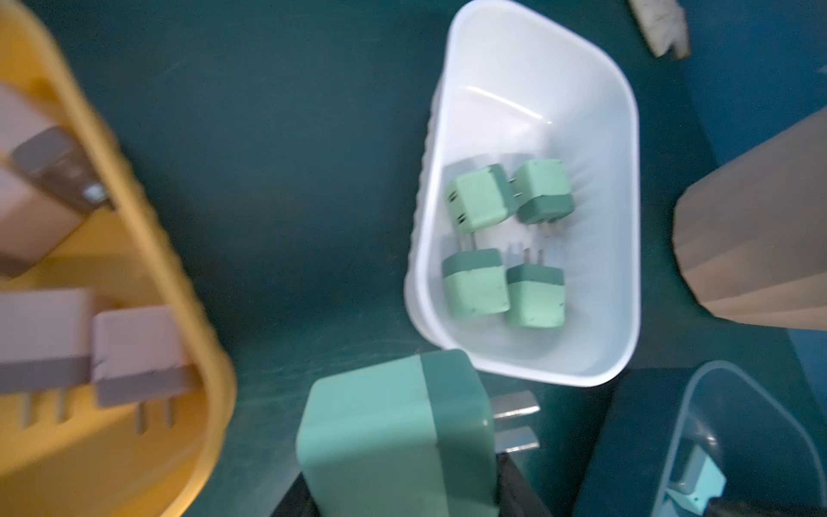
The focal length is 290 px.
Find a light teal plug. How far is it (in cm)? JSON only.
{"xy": [480, 194], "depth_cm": 21.9}
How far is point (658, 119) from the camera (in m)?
0.324
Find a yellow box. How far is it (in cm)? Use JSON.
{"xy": [76, 467], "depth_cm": 15.2}
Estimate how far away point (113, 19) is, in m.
0.190
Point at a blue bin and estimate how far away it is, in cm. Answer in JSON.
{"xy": [707, 404], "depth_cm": 25.9}
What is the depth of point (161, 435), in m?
0.164
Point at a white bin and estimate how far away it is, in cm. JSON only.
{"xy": [532, 95], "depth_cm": 26.3}
